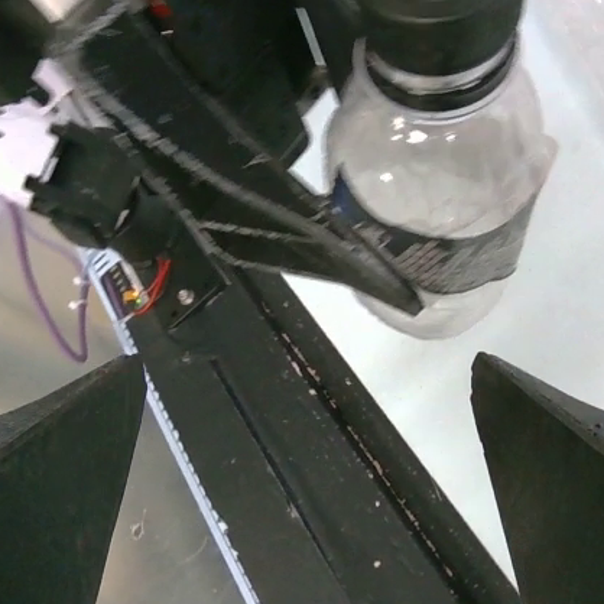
[request] Left or right in the image: which way should the bottle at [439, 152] be moved to line up with the gripper?
[reply] left
[request] Is the black cap at [439, 9] currently positioned left of the claw?
[reply] no
[request] Where is the black cap at [439, 9] vertically in the frame compared to the bottle, up or down?
[reply] up
